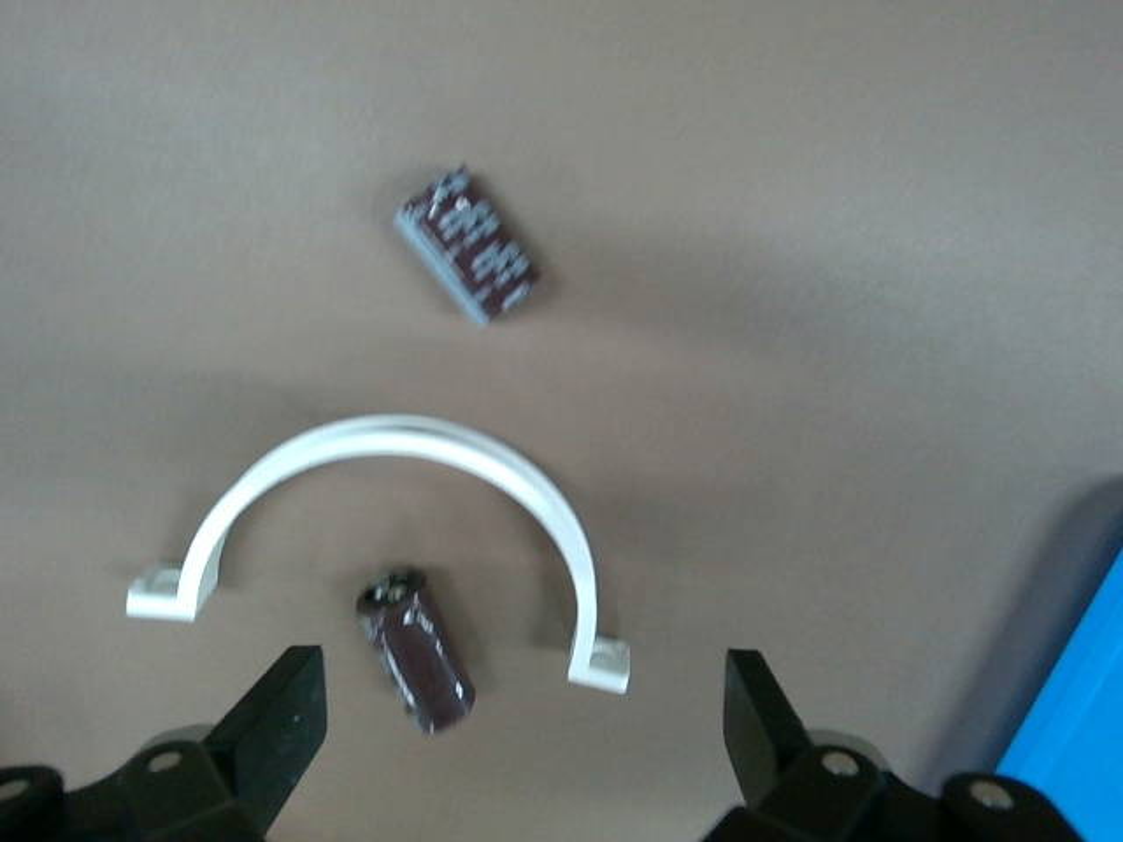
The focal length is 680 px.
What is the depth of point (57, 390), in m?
0.250
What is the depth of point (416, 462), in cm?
27.1
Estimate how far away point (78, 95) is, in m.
0.223
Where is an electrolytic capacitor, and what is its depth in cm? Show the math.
Position in the image: (418, 651)
Endpoints: (384, 579), (449, 725)
Size in the image = sqrt((449 - 384)**2 + (725 - 579)**2) = 160 px
Physical size ~ 6.6 cm
Depth = focal length * physical size / size in the image = 680 * 6.6 / 160 = 28.1 cm
